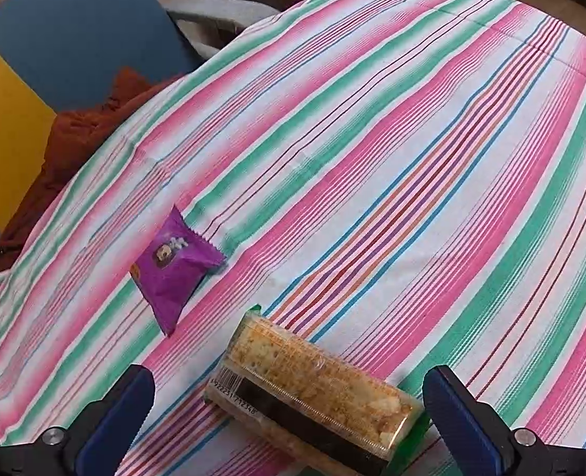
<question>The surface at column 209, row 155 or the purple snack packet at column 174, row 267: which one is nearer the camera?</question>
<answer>the purple snack packet at column 174, row 267</answer>
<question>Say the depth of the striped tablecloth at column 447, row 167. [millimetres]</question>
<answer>180 mm</answer>
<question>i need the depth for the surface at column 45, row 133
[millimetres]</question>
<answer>618 mm</answer>
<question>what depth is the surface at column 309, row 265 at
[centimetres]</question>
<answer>18.0 cm</answer>
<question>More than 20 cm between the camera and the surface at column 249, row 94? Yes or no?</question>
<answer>yes</answer>
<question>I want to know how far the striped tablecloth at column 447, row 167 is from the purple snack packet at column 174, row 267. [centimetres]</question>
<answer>17.5 cm</answer>
